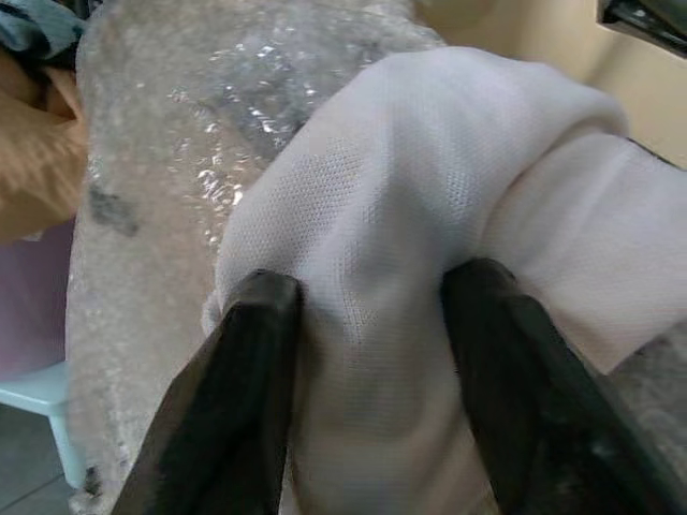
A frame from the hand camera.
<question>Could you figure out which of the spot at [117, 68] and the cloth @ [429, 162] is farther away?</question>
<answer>The spot at [117, 68] is farther.</answer>
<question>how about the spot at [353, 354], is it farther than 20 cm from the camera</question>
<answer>no</answer>
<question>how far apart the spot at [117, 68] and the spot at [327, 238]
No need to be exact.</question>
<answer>About 15 cm, straight-line.</answer>
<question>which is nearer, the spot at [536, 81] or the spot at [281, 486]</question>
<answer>Should be the spot at [281, 486].</answer>
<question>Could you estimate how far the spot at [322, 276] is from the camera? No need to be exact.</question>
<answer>I'd estimate 9 cm.</answer>
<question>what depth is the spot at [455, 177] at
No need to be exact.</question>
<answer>The camera is 9 cm from the spot at [455, 177].</answer>
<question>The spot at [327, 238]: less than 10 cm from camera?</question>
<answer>yes</answer>
